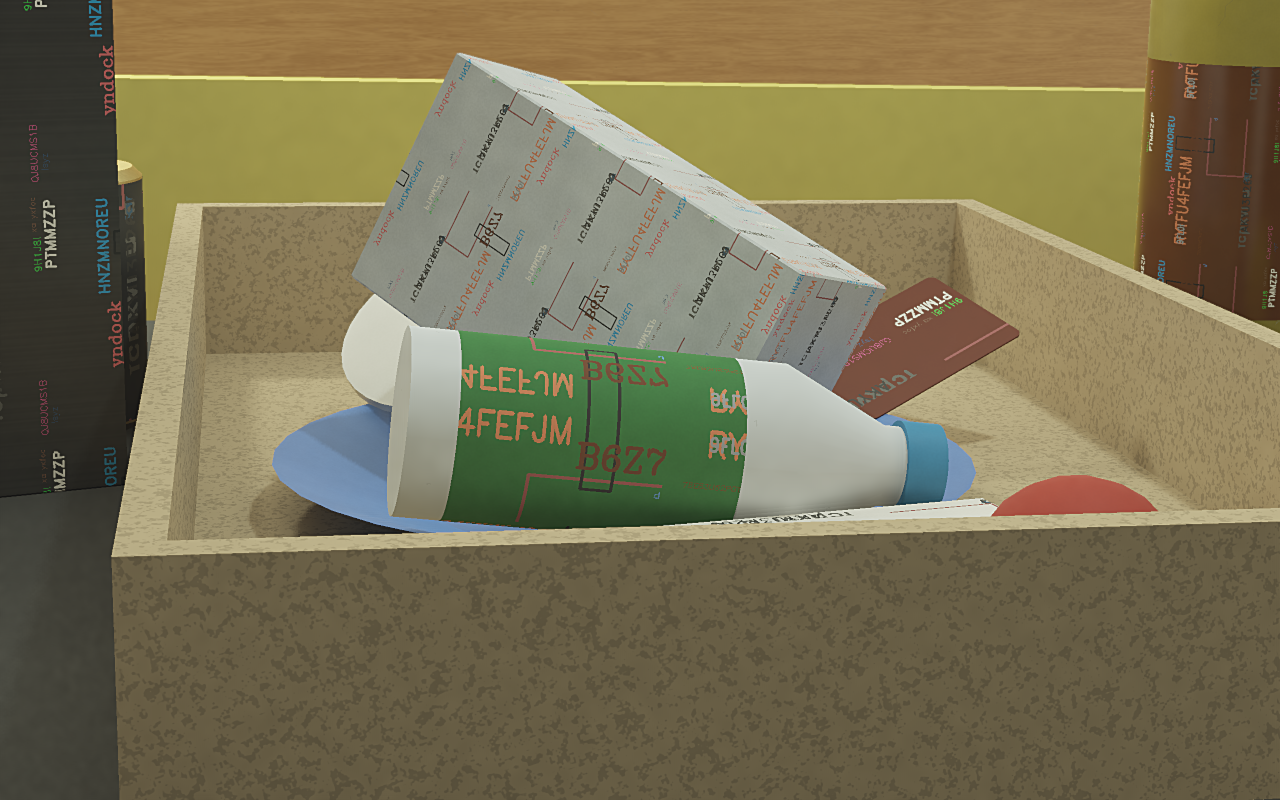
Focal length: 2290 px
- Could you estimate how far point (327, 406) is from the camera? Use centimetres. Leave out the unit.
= 100.7
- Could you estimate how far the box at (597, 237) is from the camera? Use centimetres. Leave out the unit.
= 80.2
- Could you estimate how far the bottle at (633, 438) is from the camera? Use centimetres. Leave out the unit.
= 68.9
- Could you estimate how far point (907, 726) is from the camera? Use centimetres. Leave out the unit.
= 57.4
